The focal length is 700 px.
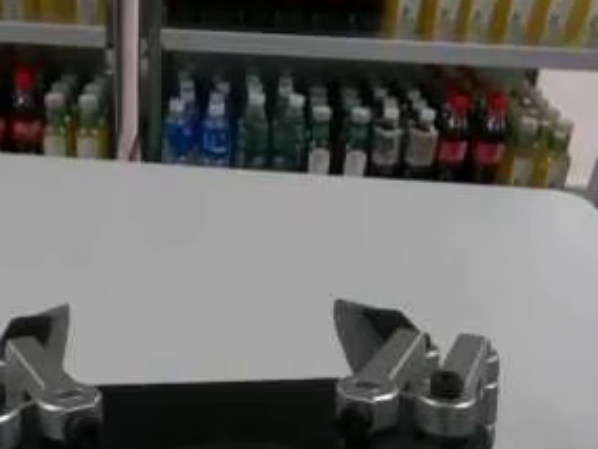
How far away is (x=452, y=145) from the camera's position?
1.494 meters

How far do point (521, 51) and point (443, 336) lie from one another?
1116 millimetres

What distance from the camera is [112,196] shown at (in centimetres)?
54.4

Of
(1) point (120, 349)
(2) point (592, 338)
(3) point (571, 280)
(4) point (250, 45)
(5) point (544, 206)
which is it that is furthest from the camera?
(4) point (250, 45)

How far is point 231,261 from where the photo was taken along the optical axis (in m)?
0.479

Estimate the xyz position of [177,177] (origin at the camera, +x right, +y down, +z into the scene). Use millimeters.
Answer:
(-105, -40, 584)

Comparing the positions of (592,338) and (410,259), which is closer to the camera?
(592,338)

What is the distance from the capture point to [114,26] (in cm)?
124.4

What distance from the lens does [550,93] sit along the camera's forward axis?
6.180 feet

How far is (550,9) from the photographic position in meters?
1.404

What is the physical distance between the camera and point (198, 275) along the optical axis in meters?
0.458

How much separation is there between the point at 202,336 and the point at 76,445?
255 mm

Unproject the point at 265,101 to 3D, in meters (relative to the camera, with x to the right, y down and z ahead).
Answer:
(-0.078, -0.267, 1.513)

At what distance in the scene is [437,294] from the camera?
472 millimetres

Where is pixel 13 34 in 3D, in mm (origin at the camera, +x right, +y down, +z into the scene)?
(-561, -373, 1304)

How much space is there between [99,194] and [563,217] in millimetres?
379

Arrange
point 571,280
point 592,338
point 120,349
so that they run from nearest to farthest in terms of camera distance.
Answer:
1. point 120,349
2. point 592,338
3. point 571,280

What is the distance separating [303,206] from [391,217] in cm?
7.0

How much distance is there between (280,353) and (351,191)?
22.9 cm

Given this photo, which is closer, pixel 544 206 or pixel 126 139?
pixel 544 206

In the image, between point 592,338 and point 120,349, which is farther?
point 592,338

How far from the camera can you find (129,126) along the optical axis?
136.4cm

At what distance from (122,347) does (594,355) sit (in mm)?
278
